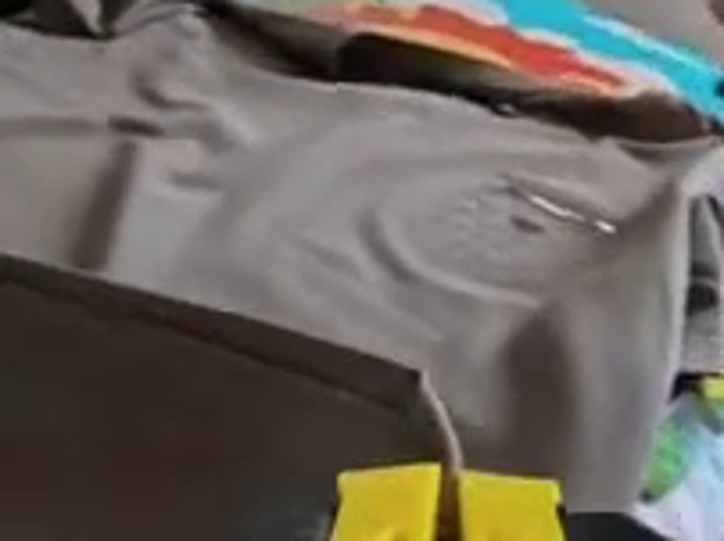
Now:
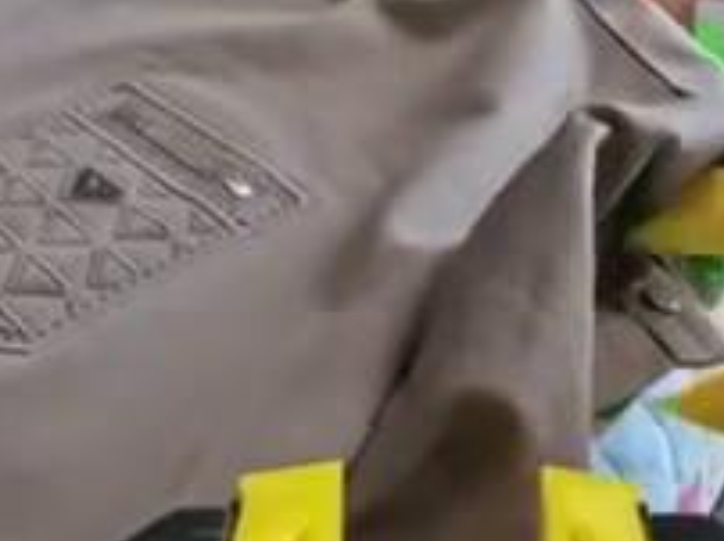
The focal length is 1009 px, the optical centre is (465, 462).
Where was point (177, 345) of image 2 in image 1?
[496, 367]
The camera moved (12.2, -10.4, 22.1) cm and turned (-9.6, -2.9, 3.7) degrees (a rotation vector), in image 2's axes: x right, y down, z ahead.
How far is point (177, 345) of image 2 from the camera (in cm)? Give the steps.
Match in image 1: (496, 367)
Lens distortion: too large to triangulate
Depth by eye ≈ 28.9 cm
